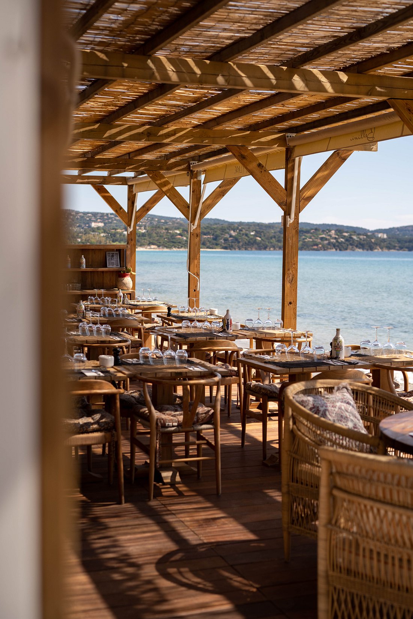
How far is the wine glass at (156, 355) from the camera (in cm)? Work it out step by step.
Edges: (155, 348), (155, 365)
Real size ≈ 14.4 cm
Size in pixels = 365 − 348 = 17 px
Focal length ≈ 660 px
Distance = focal length × real size ÷ size in pixels = 660 × 14.4 ÷ 17 = 559.1 cm
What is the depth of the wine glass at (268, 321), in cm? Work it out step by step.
Edges: (269, 307), (267, 328)
Real size ≈ 24.8 cm
Size in pixels = √((269 − 267)² + (328 − 307)²) = 21 px
Distance = focal length × real size ÷ size in pixels = 660 × 24.8 ÷ 21 = 779.4 cm
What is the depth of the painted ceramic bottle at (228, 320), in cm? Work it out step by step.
Edges: (227, 309), (227, 332)
Real size ≈ 26.2 cm
Size in pixels = 332 − 309 = 23 px
Distance = focal length × real size ÷ size in pixels = 660 × 26.2 ÷ 23 = 751.8 cm
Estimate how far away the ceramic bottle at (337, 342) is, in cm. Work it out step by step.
Edges: (337, 328), (337, 359)
Real size ≈ 27.4 cm
Size in pixels = 359 − 328 = 31 px
Distance = focal length × real size ÷ size in pixels = 660 × 27.4 ÷ 31 = 583.4 cm
